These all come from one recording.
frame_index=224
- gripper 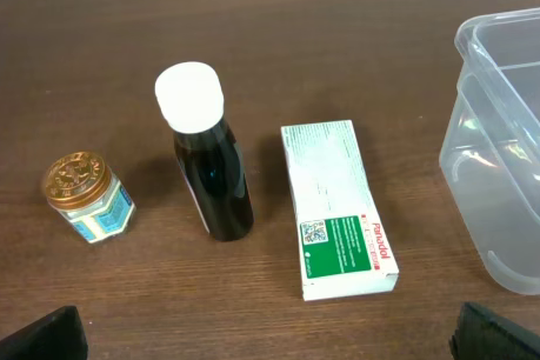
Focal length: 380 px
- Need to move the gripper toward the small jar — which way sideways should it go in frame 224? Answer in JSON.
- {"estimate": "left"}
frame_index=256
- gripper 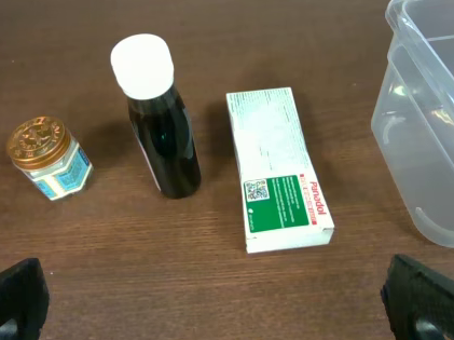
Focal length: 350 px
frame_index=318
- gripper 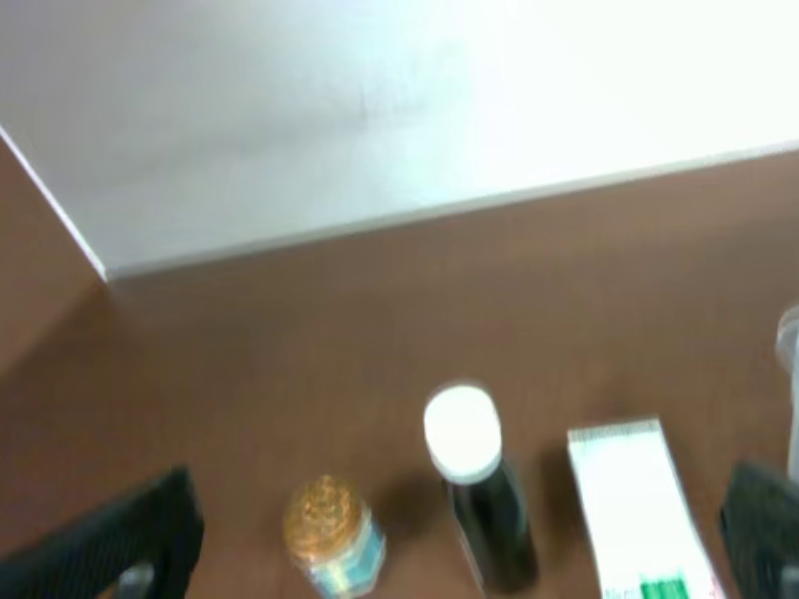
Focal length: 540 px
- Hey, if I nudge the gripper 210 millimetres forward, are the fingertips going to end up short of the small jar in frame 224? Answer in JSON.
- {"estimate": false}
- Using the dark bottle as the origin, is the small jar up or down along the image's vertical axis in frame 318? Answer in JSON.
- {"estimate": "down"}
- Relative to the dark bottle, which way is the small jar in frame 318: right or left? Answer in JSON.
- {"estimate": "left"}
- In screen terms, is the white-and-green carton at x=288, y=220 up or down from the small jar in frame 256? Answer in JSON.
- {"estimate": "down"}
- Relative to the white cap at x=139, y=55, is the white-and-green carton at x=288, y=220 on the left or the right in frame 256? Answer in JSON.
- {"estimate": "right"}
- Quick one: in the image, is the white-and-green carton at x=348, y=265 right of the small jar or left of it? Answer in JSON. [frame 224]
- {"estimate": "right"}
